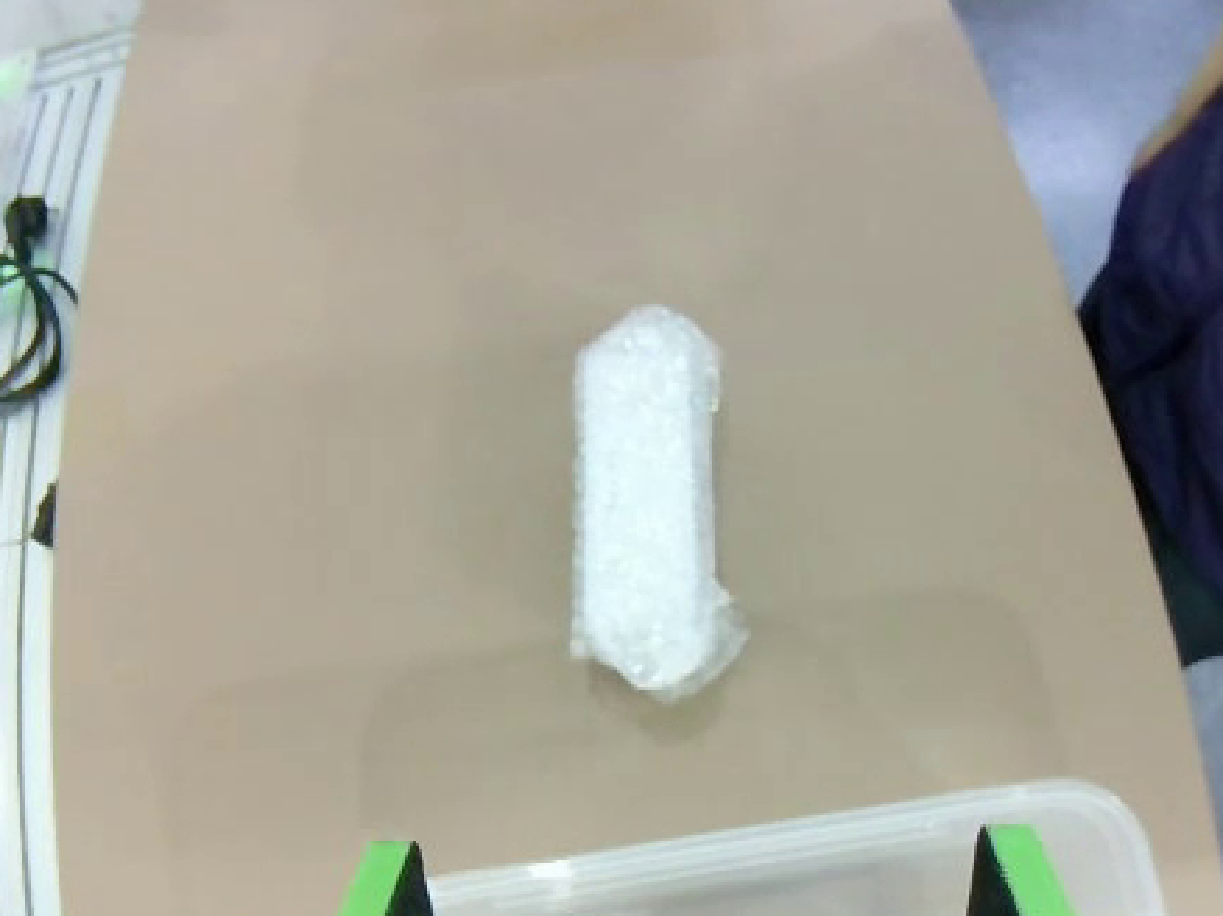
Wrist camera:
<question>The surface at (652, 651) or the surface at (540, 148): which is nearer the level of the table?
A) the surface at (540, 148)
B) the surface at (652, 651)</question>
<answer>A</answer>
